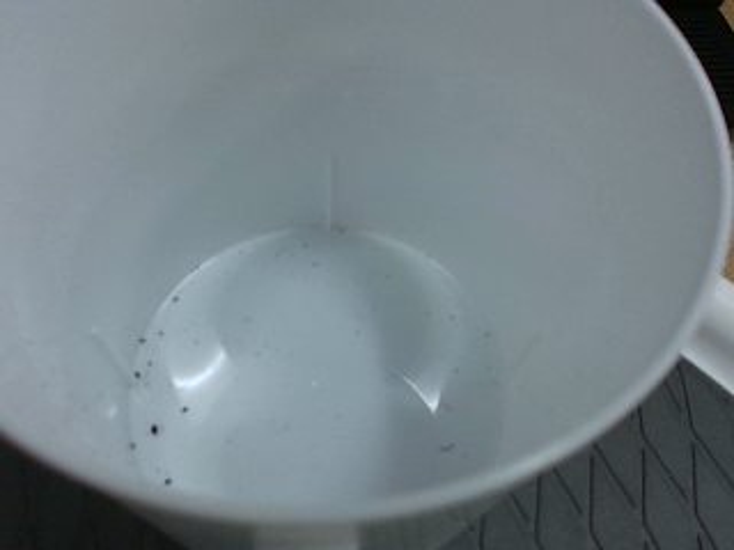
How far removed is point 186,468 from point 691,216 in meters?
0.08

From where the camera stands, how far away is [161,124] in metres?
0.10

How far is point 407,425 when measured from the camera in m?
0.12

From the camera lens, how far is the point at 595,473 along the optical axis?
0.424 ft

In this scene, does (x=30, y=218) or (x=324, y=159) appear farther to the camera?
(x=324, y=159)

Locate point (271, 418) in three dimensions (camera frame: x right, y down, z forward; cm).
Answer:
(-1.8, 2.4, 11.7)

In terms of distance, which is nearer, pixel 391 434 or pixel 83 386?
pixel 83 386

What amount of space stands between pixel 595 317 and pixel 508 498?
0.05 metres

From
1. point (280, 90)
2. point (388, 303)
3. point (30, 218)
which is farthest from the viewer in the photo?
point (388, 303)

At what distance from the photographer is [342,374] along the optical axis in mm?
122

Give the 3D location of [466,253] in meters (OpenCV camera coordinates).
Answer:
(0.016, -0.004, 0.123)

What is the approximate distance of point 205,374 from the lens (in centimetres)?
12.0

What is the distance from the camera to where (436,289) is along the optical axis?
0.13m

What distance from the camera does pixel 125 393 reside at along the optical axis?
112 mm

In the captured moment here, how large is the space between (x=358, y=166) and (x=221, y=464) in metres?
0.05

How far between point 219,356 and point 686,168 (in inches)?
3.25

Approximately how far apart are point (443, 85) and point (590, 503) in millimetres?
78

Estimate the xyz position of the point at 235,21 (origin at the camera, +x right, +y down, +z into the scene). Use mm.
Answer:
(-19, -33, 92)

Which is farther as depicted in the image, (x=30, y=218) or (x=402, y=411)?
(x=402, y=411)

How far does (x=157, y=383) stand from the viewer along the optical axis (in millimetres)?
117

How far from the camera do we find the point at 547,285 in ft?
0.34

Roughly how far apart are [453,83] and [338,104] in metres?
0.02

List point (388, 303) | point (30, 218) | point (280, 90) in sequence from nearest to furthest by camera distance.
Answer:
point (30, 218) → point (280, 90) → point (388, 303)
